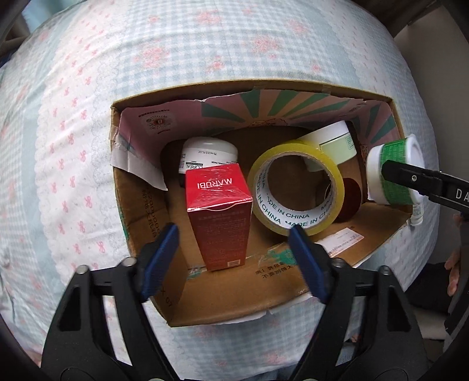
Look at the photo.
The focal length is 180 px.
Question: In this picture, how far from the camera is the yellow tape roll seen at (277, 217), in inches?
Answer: 7.4 in

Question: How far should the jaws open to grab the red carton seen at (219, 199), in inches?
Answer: 1.6 in

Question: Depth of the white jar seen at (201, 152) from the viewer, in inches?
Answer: 6.0 in

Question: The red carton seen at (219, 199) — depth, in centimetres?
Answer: 11.1 cm

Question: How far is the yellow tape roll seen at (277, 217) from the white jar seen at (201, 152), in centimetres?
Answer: 10.4 cm

